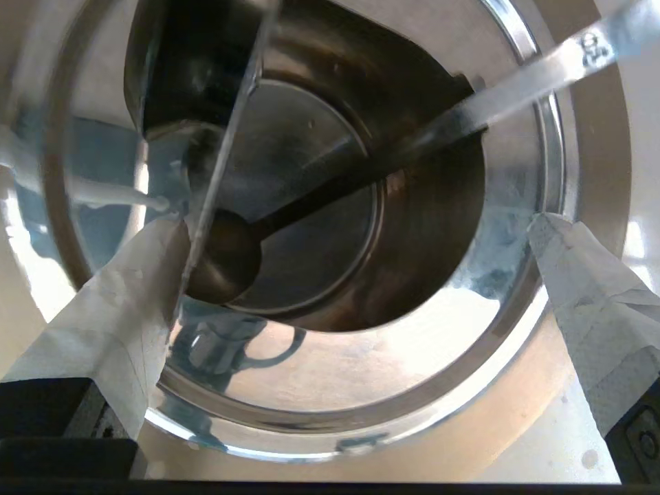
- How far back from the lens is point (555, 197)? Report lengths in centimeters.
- 23.2 centimeters
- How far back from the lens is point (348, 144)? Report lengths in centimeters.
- 21.9 centimeters
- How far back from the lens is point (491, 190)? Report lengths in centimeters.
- 22.4 centimeters
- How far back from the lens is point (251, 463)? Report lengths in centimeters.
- 18.5 centimeters
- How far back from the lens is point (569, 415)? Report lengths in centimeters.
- 23.4 centimeters
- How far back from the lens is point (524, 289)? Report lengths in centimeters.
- 22.6 centimeters
